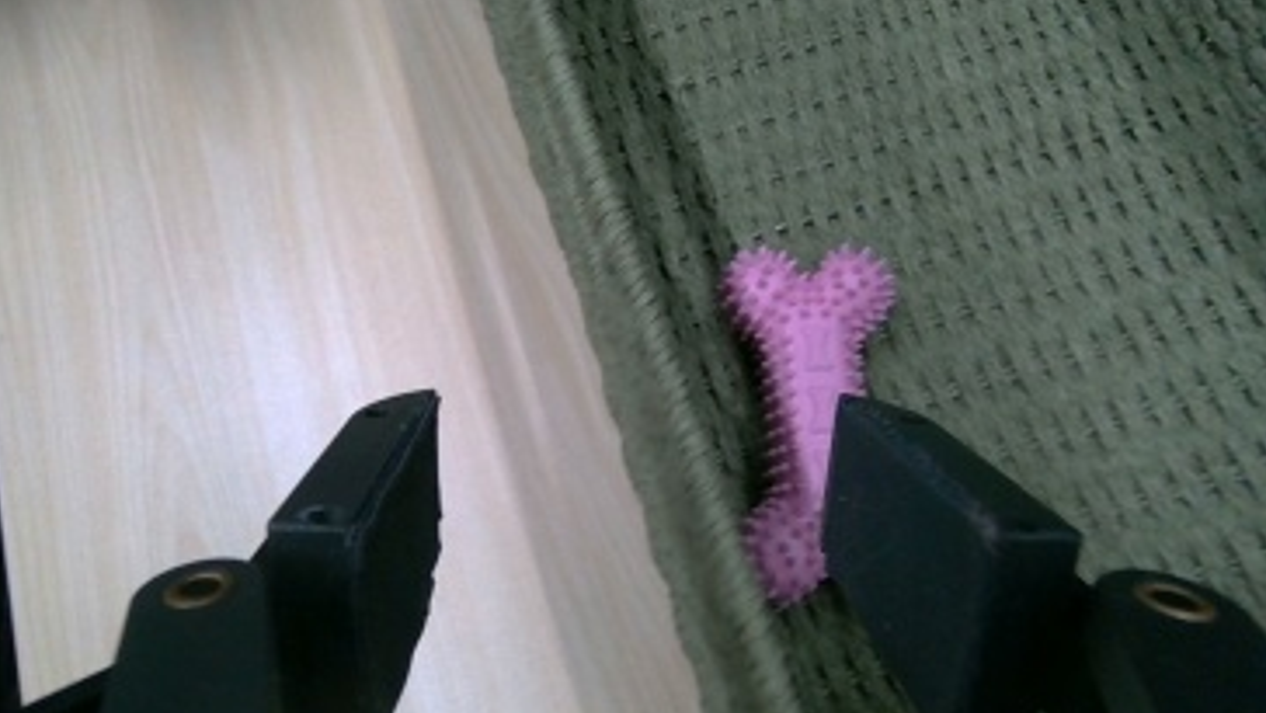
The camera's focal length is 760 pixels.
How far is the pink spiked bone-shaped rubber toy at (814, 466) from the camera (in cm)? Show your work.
Actual span ≈ 9.7 cm
Endpoints: (808, 277), (819, 583)
Span in the image = √((819 - 808)² + (583 - 277)²) = 306 px
Depth = focal length × actual span / span in the image = 760 × 9.7 / 306 = 24.1 cm
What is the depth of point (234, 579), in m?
0.067
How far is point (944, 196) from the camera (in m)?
0.281
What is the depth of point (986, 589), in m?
0.069
